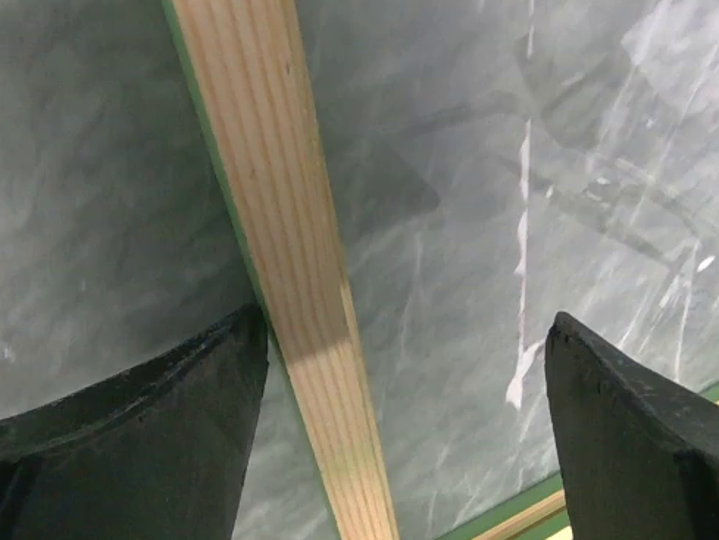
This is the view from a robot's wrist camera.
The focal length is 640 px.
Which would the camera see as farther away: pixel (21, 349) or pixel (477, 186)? pixel (477, 186)
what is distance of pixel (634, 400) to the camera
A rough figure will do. 9cm
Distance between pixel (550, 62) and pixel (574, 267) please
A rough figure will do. 7cm
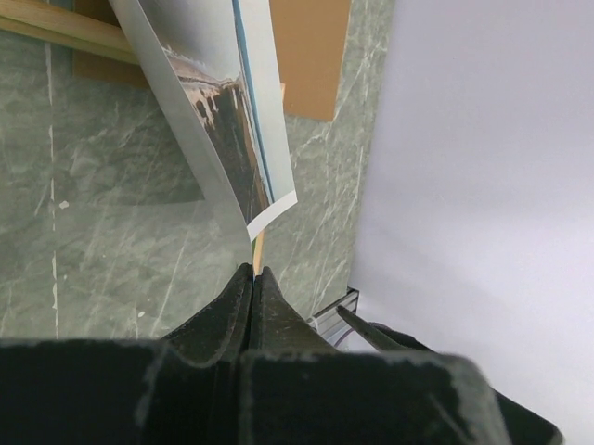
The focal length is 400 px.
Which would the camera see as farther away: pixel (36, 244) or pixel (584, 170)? pixel (584, 170)
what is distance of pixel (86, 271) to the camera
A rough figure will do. 33cm
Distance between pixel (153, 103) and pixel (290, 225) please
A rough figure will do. 30cm
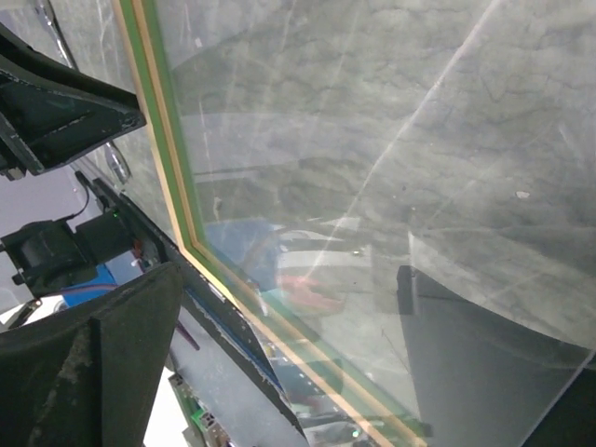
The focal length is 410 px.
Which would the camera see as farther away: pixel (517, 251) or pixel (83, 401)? pixel (517, 251)
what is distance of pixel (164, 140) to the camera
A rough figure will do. 33cm
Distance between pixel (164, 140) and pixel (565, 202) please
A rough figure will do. 29cm
